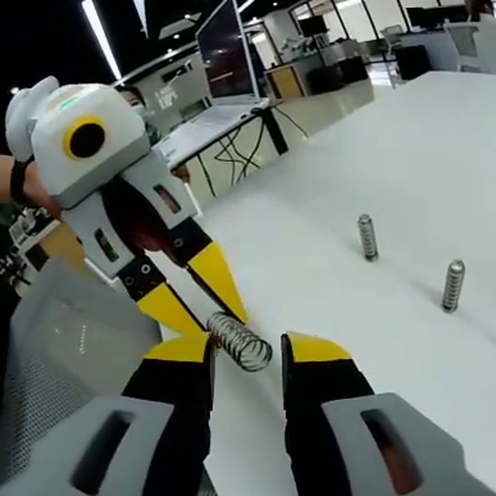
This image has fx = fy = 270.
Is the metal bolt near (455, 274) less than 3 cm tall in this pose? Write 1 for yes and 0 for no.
0
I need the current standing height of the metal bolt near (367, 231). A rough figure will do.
6 cm
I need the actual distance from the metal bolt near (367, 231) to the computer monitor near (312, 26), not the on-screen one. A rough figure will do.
525 cm
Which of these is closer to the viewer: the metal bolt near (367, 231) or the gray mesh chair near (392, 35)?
the metal bolt
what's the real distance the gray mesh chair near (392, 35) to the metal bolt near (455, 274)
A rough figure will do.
569 cm
